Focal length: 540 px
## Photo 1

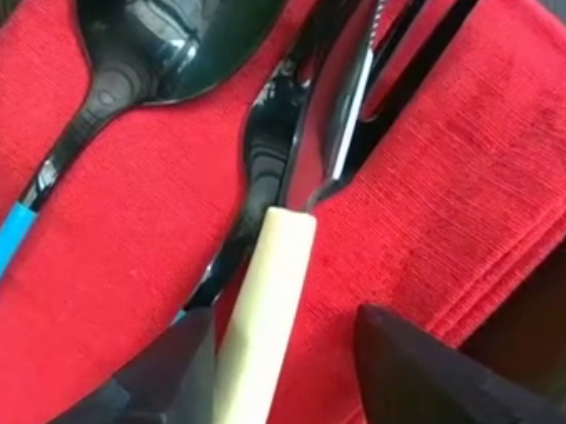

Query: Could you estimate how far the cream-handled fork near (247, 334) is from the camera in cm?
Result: The depth is 9.8 cm.
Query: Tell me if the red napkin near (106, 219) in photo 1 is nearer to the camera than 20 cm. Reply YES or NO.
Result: YES.
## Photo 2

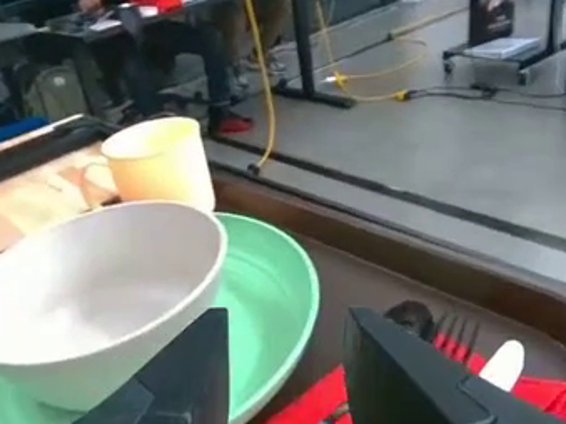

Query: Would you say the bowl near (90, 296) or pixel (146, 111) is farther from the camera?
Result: It's pixel (146, 111).
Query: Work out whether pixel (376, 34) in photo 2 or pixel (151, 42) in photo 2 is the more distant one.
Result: pixel (376, 34) in photo 2
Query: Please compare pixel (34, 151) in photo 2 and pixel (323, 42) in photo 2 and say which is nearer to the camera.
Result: Pixel (34, 151) in photo 2 is nearer the lens.
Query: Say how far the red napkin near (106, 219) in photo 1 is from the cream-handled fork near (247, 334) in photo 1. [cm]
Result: 3.9 cm
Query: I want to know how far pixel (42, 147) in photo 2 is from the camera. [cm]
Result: About 77.2 cm.
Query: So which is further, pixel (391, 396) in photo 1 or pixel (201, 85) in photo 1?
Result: Farther: pixel (201, 85) in photo 1
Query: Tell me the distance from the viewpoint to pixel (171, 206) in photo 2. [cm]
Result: It's about 39.6 cm away.
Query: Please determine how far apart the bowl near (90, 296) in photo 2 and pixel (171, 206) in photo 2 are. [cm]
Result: 9.9 cm or so.
